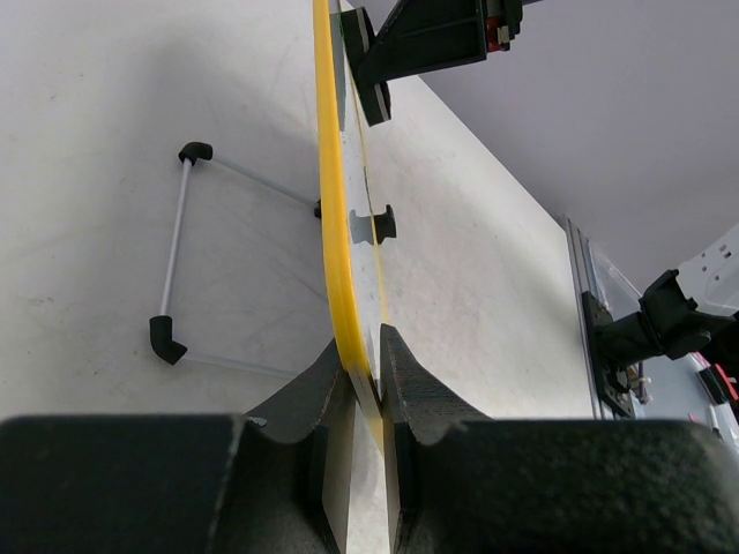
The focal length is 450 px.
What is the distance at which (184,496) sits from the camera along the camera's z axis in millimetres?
30

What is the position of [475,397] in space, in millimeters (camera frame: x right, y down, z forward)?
(87, 96, 385)

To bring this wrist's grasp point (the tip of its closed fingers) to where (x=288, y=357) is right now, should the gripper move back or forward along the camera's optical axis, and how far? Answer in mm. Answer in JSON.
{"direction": "forward", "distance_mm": 127}

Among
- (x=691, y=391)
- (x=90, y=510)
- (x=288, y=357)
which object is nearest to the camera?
(x=90, y=510)

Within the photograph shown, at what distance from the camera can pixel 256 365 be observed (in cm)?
25.9

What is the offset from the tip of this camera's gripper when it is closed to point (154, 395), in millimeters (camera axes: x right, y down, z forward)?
(-103, 36, 66)

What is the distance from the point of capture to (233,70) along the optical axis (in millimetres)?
379

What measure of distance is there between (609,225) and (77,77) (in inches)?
33.36

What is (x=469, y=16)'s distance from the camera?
10.54 inches

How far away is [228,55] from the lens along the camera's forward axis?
38.5cm

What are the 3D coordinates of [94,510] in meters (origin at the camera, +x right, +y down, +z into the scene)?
(-0.018, 0.015, 0.029)

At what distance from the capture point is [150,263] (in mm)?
247

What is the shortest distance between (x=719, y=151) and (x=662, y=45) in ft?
0.679

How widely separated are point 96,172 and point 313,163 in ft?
0.592

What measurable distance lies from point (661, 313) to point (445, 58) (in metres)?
0.442

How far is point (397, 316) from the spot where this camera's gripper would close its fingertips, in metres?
0.220

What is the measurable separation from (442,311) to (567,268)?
390 mm

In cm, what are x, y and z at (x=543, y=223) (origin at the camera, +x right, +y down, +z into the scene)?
(27.9, -10.0, 74.2)

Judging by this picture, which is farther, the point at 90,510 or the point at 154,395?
the point at 154,395

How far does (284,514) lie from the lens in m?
0.044

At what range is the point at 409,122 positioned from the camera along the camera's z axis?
1.886ft

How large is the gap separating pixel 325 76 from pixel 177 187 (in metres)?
0.186

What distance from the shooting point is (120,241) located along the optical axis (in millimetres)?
241

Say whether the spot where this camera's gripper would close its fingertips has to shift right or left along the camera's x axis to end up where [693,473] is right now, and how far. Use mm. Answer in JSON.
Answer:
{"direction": "right", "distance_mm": 24}

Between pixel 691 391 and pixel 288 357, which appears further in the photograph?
pixel 691 391

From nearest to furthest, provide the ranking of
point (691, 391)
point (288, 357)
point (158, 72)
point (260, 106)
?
point (288, 357)
point (158, 72)
point (260, 106)
point (691, 391)

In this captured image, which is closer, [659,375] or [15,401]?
[15,401]
